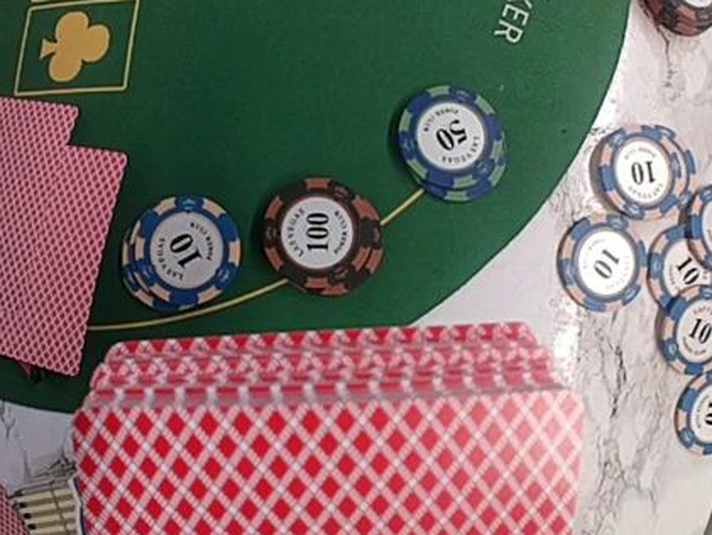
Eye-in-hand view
**i need the depth for point (655, 209)**
0.213 metres.

**I want to know how far the deck at (323, 532) is from point (403, 405).**
0.018 metres.

**Could you check which is nearer to the camera, point (508, 39) or the deck at (323, 532)?**
The deck at (323, 532).

**Ranking point (403, 405) and point (24, 523) by distance from the camera, which comes out farther?**
Point (24, 523).

**How far does the camera sit from point (482, 515)?**
0.064 metres.

